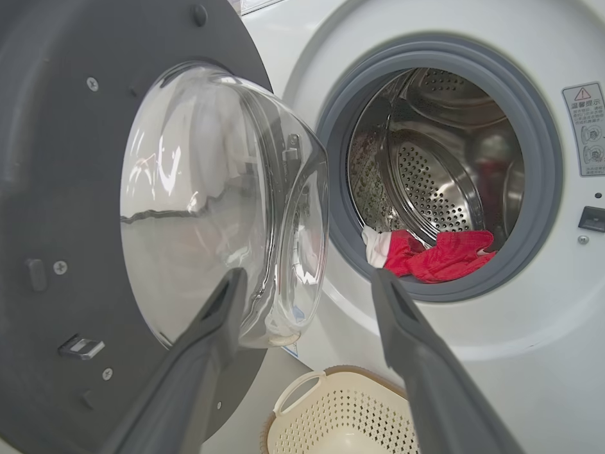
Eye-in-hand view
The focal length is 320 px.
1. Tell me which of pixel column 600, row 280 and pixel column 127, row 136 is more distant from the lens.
pixel column 600, row 280
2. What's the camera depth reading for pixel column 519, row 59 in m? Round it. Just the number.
0.30
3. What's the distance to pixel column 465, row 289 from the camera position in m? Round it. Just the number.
0.40
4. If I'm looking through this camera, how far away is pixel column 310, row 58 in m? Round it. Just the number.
0.47
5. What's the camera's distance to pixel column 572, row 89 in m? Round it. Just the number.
0.28
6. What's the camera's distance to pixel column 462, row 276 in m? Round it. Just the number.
0.44
